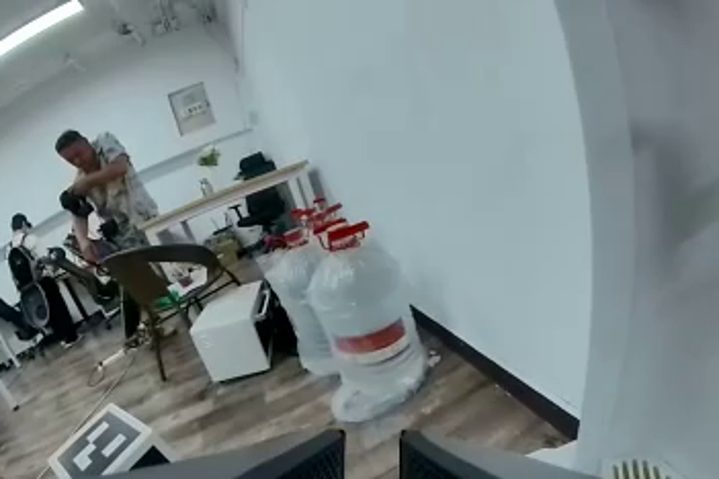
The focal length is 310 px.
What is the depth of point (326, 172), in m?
1.518
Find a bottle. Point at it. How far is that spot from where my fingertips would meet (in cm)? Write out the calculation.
Where the fingertips would meet: at (356, 428), depth ~ 10.7 cm
Bottle: at (357, 289), depth ~ 75.3 cm
Forward = object depth - fingertip depth = 75.3 - 10.7 = 64.6 cm
Right of the fingertips ~ -3.7 cm
Down from the fingertips ~ -3.7 cm
Total distance = sqrt(forward**2 + right**2 + down**2) = sqrt(64.6**2 + (-3.7)**2 + (-3.7)**2) = 64.8 cm
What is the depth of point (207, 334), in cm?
105.2
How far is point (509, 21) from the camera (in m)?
0.348
